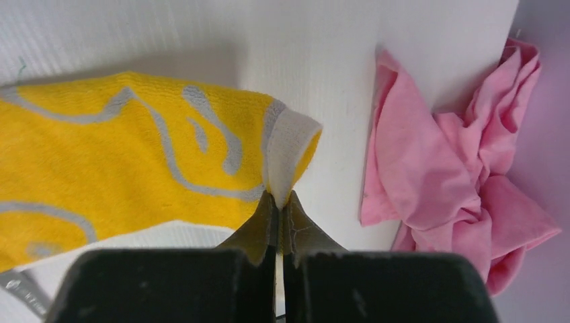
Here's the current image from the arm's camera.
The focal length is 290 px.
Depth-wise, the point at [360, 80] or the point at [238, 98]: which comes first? point at [238, 98]
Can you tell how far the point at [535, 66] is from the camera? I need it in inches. 11.0
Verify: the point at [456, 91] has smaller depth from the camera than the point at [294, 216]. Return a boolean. false
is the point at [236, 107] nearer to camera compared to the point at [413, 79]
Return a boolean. true
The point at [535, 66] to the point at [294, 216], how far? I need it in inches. 12.6
